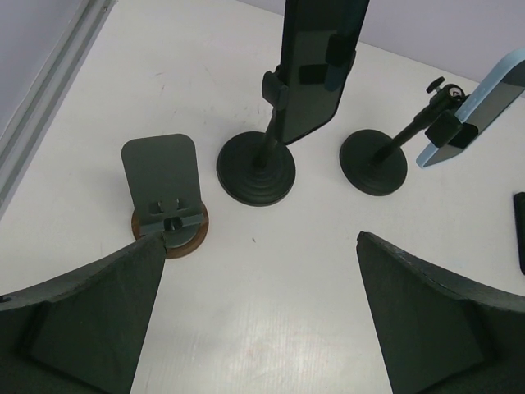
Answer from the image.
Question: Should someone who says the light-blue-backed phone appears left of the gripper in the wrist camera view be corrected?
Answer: Yes.

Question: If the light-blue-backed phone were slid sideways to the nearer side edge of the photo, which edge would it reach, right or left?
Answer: Right.

